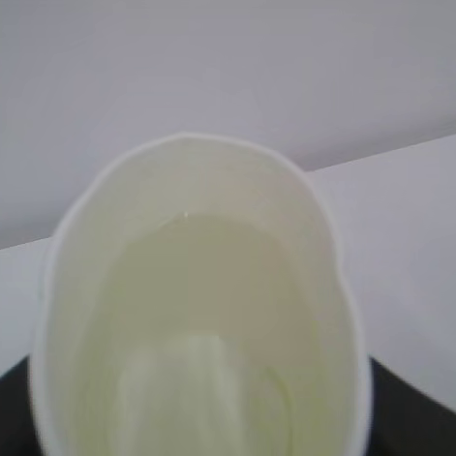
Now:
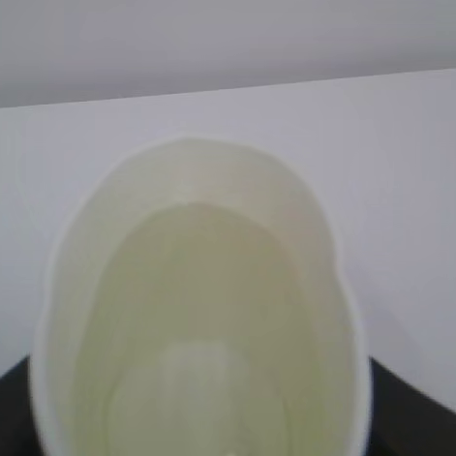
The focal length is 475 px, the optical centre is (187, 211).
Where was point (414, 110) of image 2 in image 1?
[333, 209]
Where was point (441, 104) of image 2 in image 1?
[357, 199]
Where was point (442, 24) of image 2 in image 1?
[351, 123]
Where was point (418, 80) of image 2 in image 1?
[337, 176]
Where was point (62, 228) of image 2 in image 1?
hidden
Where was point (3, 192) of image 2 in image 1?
out of view
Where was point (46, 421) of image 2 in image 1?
on the gripper
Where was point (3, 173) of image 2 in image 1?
out of view
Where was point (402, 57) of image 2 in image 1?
[322, 153]
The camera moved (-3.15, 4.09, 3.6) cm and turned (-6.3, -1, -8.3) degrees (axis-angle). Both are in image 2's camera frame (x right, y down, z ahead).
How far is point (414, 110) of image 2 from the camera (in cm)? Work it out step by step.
Same point in image 1: (333, 209)
Lens distortion: small
Without the rotation = (333, 209) rotated by (6.3, 1, 8.3) degrees = (345, 179)
Shift in x = 345 - 414 = -69 px
Pixels from centre = 345 - 187 = 158 px
Depth = (focal length * move right - pixels from centre * move ahead) / shift = (475 * (-3.15) - 158 * 3.6) / (-69) = (-1496.25 - 568.8) / (-69) = -2065.05 / (-69) = 29.9 cm
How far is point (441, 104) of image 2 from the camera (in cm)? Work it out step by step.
Same point in image 1: (357, 199)
Lens distortion: small
Without the rotation = (357, 199) rotated by (6.3, 1, 8.3) degrees = (371, 172)
Shift in x = 371 - 441 = -70 px
Pixels from centre = 371 - 187 = 184 px
Depth = (focal length * move right - pixels from centre * move ahead) / shift = (475 * (-3.15) - 184 * 3.6) / (-70) = (-1496.25 - 662.4) / (-70) = -2158.65 / (-70) = 30.8 cm
